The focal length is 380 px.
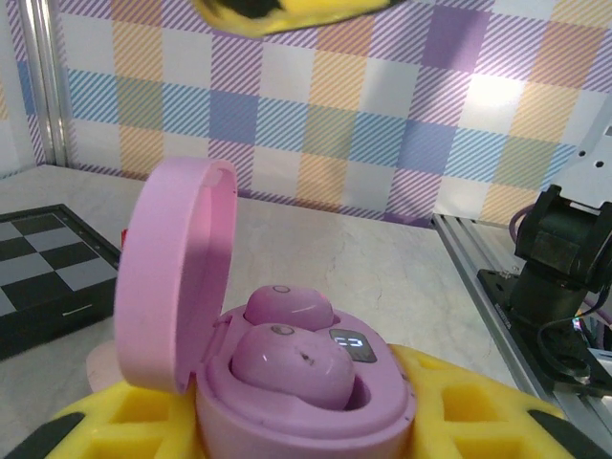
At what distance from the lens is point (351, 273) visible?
476 millimetres

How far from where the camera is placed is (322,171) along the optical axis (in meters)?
0.71

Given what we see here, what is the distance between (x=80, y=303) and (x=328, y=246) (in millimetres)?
318

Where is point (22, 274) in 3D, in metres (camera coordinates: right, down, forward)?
(-0.238, 0.038, 0.318)

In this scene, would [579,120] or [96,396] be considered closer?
[96,396]

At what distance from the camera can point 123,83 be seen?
2.217ft

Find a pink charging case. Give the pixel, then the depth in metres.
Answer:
[306,416], 0.053 metres

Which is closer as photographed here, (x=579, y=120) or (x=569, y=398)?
(x=569, y=398)

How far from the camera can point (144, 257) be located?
0.153ft

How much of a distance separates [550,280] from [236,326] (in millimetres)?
405

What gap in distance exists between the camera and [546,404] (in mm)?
62

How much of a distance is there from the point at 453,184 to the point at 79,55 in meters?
0.71

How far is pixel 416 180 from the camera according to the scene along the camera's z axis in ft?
2.28

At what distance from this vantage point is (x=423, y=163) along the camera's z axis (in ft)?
2.23

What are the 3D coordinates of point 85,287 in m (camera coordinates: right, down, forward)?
(-0.182, 0.048, 0.315)

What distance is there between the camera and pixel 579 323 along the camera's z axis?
0.44 m

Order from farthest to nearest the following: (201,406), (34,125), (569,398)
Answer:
(34,125) → (569,398) → (201,406)

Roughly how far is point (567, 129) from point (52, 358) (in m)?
0.78
